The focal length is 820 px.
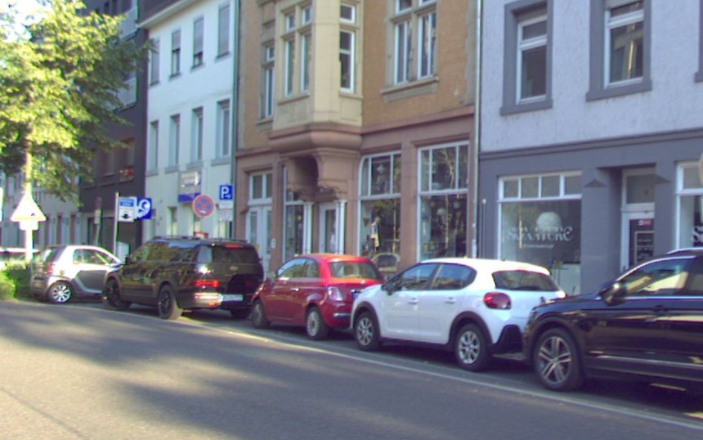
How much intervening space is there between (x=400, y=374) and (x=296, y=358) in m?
2.03

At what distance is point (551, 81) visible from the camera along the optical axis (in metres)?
17.9

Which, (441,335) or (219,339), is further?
(219,339)

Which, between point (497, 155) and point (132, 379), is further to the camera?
point (497, 155)

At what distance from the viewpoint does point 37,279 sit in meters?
23.5

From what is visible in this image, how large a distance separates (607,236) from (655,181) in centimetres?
142

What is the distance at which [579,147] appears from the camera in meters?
14.6

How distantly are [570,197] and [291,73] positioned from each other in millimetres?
10075

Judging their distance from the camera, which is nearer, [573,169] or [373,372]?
[373,372]

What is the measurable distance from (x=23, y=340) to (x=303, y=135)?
29.1 feet

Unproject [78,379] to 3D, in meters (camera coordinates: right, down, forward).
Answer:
(-3.12, 1.81, 10.06)

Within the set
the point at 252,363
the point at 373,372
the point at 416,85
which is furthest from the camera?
the point at 416,85

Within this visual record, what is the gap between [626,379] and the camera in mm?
8072

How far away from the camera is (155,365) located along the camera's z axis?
11364 millimetres

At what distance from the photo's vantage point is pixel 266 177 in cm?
2607

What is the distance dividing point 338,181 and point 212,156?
899 cm

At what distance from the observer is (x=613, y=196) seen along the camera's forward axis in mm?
14374

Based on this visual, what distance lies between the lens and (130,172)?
116ft

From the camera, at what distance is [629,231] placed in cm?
1437

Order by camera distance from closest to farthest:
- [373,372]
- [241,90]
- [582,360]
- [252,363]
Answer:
1. [582,360]
2. [373,372]
3. [252,363]
4. [241,90]

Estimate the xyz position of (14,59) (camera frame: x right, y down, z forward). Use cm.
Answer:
(-963, -452, 2562)

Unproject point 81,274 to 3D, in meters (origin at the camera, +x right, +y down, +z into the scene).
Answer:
(-7.10, 1.43, 23.17)

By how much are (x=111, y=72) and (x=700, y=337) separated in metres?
23.4
